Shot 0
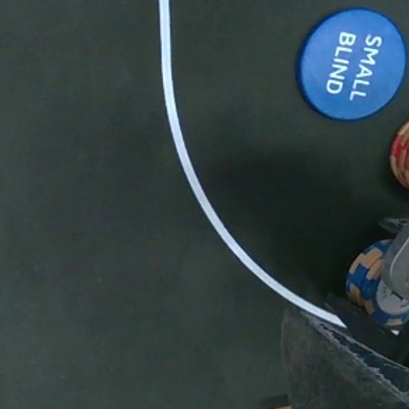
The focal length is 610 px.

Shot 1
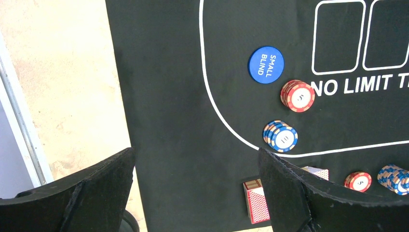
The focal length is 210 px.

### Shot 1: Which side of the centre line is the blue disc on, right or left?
right

